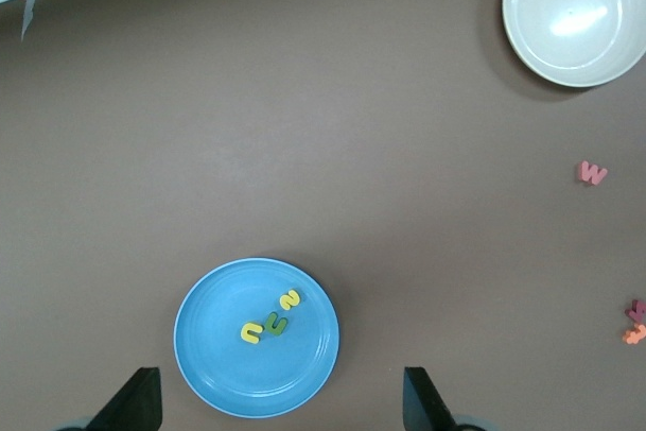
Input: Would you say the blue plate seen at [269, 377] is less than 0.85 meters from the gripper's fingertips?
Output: Yep
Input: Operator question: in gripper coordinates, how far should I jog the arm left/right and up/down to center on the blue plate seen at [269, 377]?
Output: Left by 0.040 meters / down by 0.165 meters
